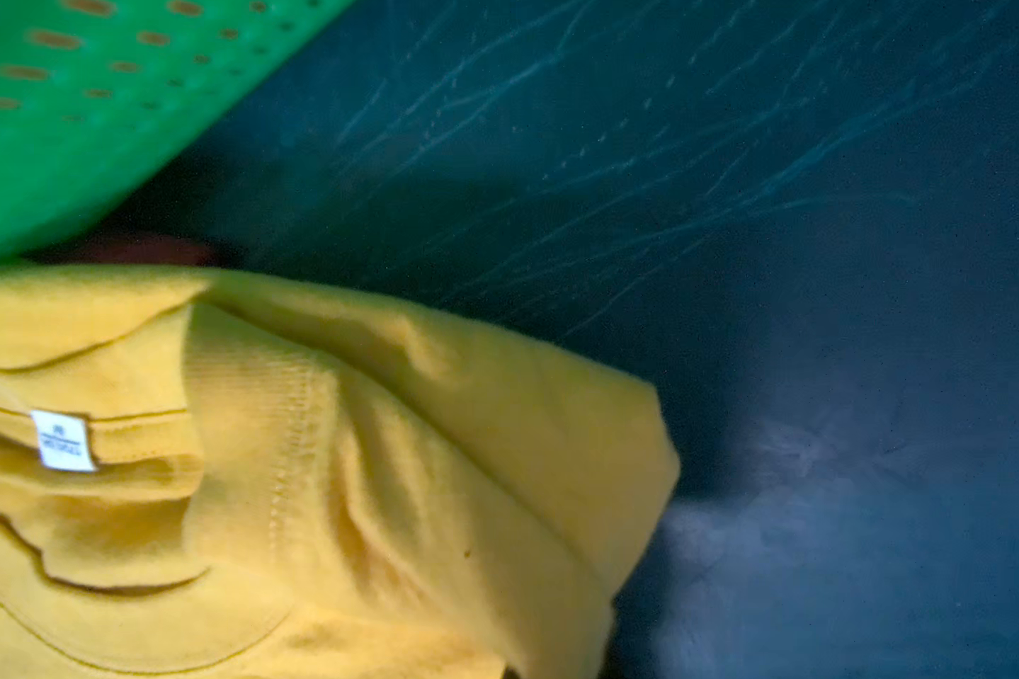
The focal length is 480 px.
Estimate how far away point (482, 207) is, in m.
0.109
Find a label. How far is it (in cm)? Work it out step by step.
Pixel: (64, 446)
Opposite edges: (57, 413), (70, 471)
Span in the image = √((70 − 57)² + (471 − 413)²) = 59 px
True span ≈ 1.6 cm
Distance from the camera = focal length × true span / span in the image = 480 × 1.6 / 59 = 13.0 cm
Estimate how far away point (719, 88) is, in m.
0.094
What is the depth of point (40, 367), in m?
0.122
